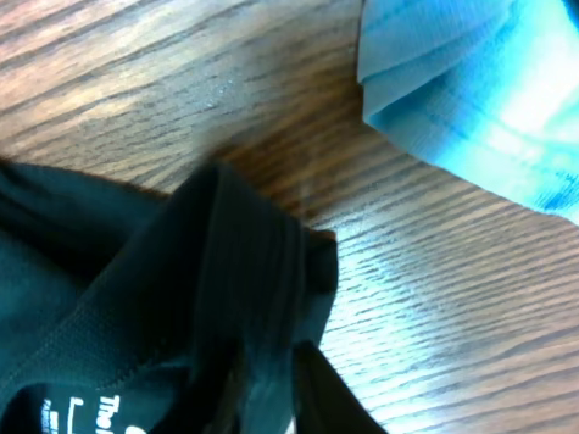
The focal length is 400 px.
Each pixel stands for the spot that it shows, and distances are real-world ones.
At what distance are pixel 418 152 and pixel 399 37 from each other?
2.8 cm

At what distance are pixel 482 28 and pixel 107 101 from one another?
0.291 feet

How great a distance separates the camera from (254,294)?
10.3 centimetres

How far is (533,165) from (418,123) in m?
0.030

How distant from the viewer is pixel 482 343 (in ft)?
0.429

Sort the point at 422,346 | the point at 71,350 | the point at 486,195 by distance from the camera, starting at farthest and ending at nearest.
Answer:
the point at 422,346
the point at 486,195
the point at 71,350

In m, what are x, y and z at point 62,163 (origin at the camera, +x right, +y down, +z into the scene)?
(-0.065, -0.015, 0.110)

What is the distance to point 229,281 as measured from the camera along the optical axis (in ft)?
0.327

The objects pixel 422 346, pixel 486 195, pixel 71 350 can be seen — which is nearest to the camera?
pixel 71 350

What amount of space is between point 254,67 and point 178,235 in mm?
46

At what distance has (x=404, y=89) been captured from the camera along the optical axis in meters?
0.083

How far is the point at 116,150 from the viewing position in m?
0.108

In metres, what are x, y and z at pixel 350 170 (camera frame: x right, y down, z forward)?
(0.016, -0.013, 0.108)

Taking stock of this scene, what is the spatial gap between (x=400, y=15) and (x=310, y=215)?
0.055 metres

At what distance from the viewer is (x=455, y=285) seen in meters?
0.122

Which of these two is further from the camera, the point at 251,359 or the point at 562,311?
the point at 562,311

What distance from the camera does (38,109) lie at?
103mm

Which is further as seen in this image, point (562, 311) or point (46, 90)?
point (562, 311)

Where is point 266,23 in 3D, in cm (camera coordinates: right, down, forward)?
(-0.6, -4.6, 9.3)

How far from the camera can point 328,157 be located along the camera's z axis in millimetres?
106

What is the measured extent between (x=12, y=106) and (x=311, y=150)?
0.083 meters

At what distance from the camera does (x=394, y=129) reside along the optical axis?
3.76 inches
